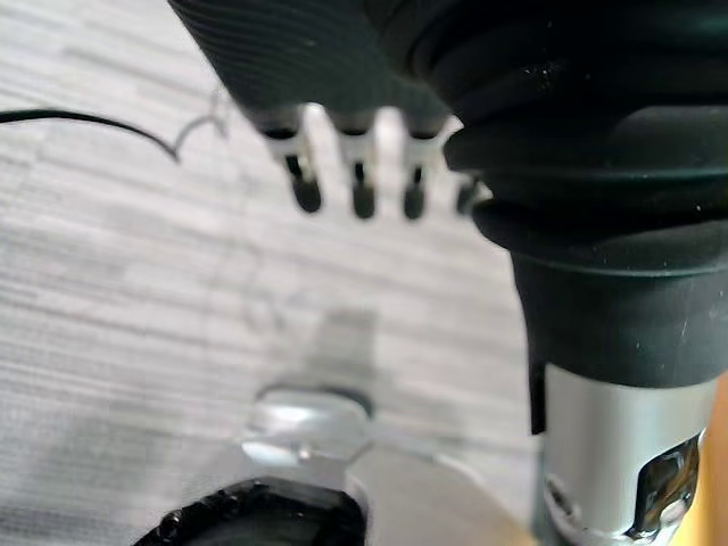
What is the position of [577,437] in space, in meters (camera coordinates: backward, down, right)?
(-0.075, 0.033, 0.044)

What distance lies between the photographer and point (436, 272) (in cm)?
68.8

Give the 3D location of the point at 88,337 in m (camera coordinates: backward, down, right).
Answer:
(-0.502, 0.078, -0.417)

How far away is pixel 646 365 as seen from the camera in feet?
0.20

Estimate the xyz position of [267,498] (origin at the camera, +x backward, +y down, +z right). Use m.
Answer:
(-0.148, 0.092, -0.046)

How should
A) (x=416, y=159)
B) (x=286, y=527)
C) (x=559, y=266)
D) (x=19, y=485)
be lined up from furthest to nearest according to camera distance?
1. (x=19, y=485)
2. (x=416, y=159)
3. (x=286, y=527)
4. (x=559, y=266)

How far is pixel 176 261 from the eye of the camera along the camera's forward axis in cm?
56.0

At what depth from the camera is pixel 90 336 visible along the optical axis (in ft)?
1.65

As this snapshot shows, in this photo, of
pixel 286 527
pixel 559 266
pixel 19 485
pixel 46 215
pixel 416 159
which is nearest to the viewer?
pixel 559 266

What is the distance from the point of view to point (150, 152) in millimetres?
591

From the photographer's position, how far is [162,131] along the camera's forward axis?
23.83 inches

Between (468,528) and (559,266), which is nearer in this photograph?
(559,266)

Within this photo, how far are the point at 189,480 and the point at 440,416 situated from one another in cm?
40.5

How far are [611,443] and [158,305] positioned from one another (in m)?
0.60

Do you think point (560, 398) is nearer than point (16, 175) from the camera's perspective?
Yes

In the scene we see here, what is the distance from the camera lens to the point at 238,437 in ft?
1.72

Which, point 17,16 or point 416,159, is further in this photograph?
point 17,16

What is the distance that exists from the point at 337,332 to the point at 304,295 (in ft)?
0.29

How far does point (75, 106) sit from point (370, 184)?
26.25 inches

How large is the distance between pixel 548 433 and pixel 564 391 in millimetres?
14

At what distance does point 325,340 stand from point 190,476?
271 mm

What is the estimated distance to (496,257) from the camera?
0.74 m

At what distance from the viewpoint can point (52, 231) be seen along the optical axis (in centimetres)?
52.2
